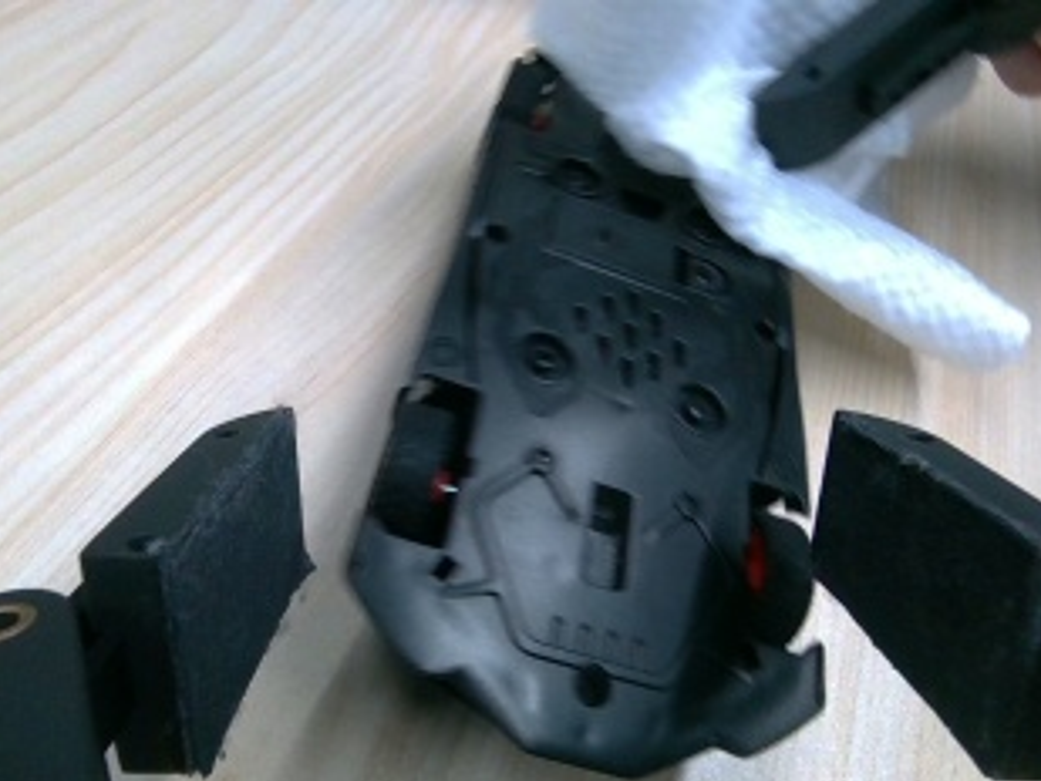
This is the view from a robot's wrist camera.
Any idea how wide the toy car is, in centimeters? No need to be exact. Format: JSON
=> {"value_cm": 6}
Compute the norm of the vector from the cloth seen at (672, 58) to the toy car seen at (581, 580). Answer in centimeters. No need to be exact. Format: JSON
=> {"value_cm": 10}
